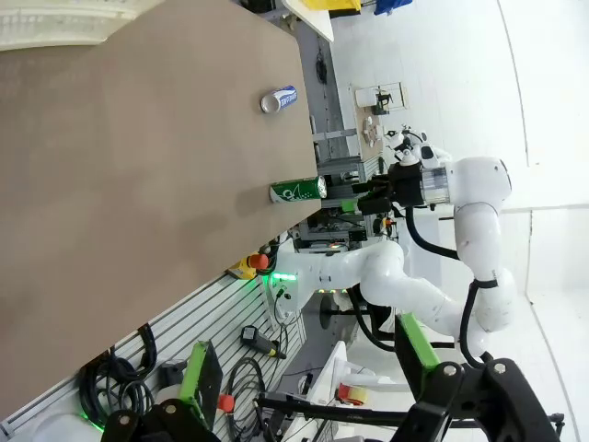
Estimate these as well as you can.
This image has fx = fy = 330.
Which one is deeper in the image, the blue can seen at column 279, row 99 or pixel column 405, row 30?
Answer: pixel column 405, row 30
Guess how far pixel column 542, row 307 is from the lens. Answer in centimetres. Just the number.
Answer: 351.1
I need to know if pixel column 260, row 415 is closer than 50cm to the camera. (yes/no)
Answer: no
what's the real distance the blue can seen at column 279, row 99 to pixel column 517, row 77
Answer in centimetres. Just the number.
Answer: 401.2
